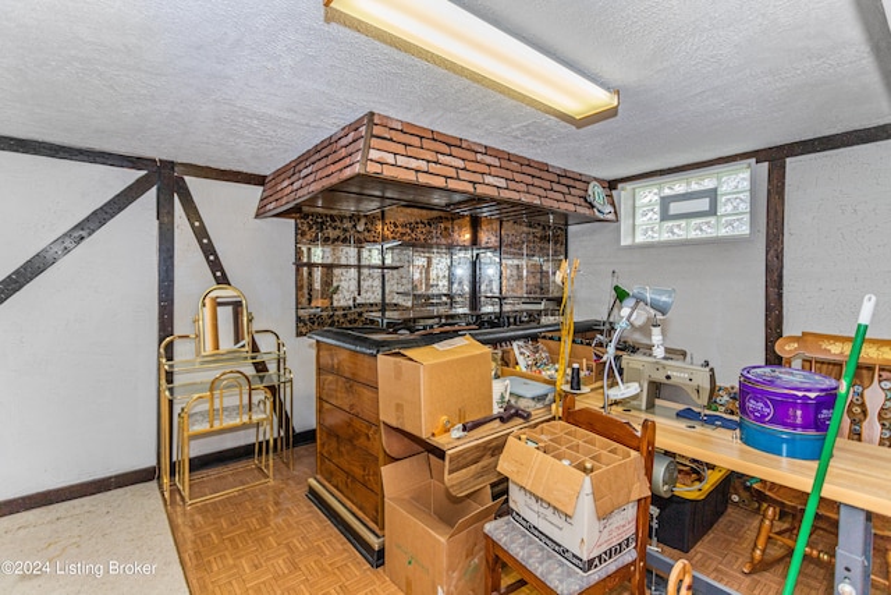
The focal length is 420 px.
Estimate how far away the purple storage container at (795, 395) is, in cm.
159.6
